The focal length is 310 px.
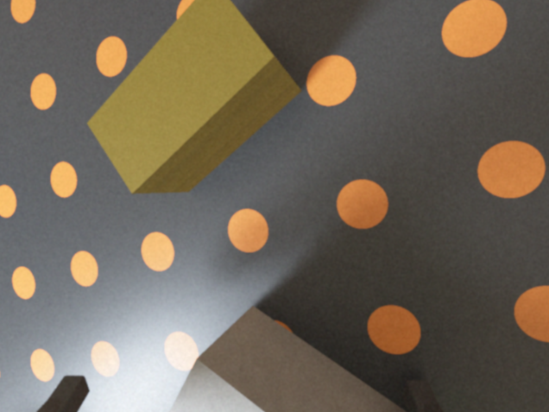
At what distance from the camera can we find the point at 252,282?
109 mm

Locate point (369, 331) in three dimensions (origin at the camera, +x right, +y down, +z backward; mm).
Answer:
(30, 39, -97)

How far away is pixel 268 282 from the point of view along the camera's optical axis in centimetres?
10.7

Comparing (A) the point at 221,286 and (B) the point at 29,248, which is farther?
(B) the point at 29,248

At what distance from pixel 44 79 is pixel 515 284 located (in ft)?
0.620

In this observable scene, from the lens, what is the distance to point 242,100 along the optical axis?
82 millimetres

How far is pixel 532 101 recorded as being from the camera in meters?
0.081

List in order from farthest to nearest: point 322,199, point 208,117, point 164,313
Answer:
point 164,313 → point 322,199 → point 208,117

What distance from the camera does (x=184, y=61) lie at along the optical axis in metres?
0.081

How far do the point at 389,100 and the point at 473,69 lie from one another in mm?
22

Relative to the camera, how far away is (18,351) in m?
0.151

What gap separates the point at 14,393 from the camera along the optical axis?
15.4 cm

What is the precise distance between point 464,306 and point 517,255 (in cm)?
2.0

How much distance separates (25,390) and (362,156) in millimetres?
189

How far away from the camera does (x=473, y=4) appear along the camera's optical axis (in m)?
0.084

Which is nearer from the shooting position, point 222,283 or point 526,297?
point 526,297

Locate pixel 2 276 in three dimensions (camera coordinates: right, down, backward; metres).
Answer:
(-0.133, 0.034, -0.151)
